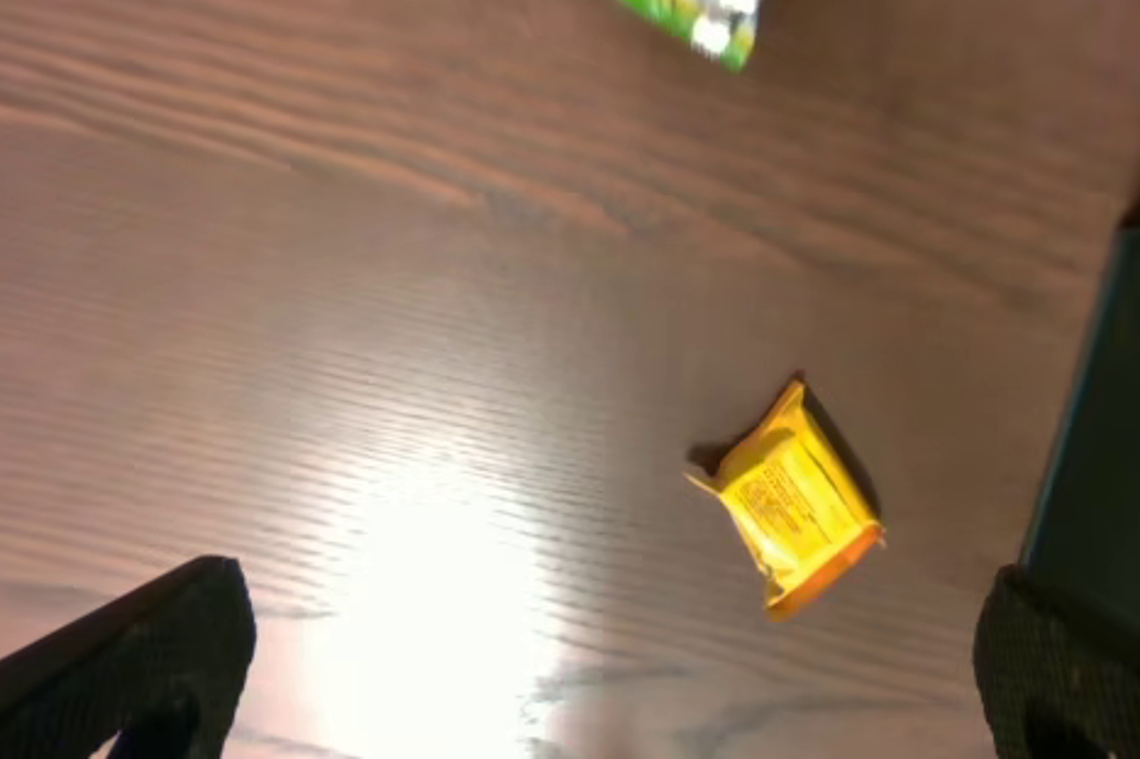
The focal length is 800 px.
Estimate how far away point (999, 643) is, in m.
0.090
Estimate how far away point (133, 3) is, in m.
0.307
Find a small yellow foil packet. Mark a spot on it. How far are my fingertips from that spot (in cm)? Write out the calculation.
Where the fingertips would meet: at (600, 601), depth ≈ 9.5 cm
Small yellow foil packet: at (784, 486), depth ≈ 31.2 cm
Ahead = object depth - fingertip depth = 31.2 - 9.5 = 21.7 cm
Right of the fingertips ≈ 7.0 cm
Down from the fingertips ≈ 3.1 cm
Distance = sqrt(ahead^2 + right^2 + down^2) = sqrt(21.7^2 + 7.0^2 + 3.1^2) = 23.0 cm
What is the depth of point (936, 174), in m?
0.326
